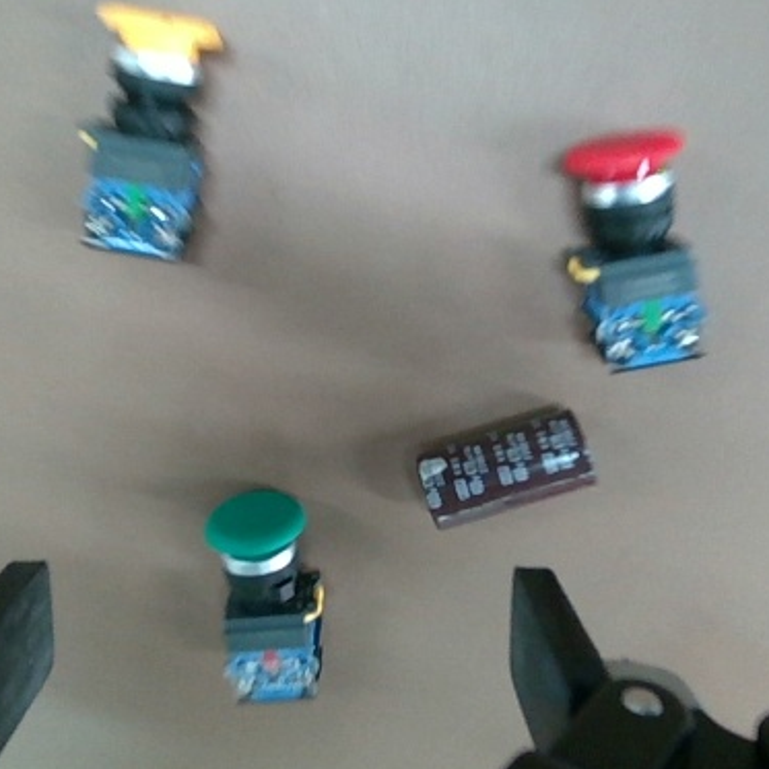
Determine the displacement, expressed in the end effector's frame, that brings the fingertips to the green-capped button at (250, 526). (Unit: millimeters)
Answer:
22 millimeters to the left, then 42 millimeters down, then 133 millimeters forward.
